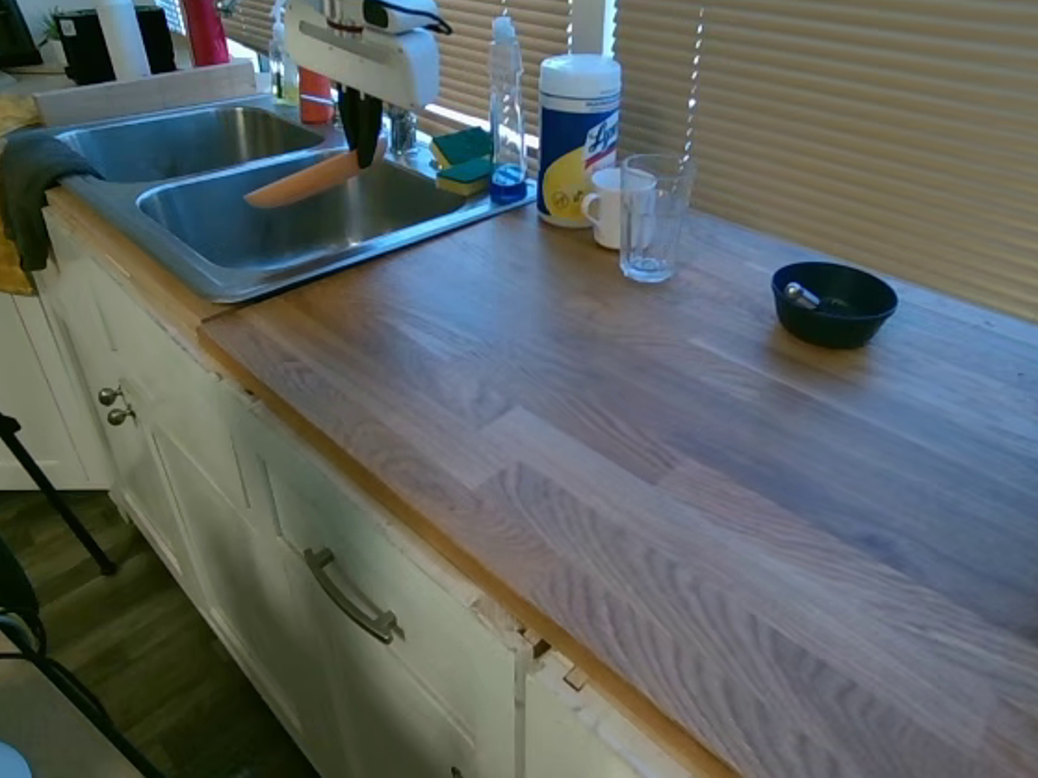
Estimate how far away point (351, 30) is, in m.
0.728
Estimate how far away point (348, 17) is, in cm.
70.7
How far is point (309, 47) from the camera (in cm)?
78.9
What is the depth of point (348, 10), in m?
0.701
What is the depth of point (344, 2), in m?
0.699
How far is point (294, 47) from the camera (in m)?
0.803
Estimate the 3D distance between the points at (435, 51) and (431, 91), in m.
0.039
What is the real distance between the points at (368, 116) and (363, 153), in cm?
4.9
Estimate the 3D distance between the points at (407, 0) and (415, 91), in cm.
8.3
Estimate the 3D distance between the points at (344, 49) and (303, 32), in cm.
6.2
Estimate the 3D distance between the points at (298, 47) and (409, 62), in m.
0.171
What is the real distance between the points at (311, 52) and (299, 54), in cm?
2.0
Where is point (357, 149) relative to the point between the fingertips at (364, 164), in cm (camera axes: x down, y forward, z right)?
-1.3, -1.9, -0.4
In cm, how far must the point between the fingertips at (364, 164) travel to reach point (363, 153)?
2.5
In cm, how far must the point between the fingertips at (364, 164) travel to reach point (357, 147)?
2.5
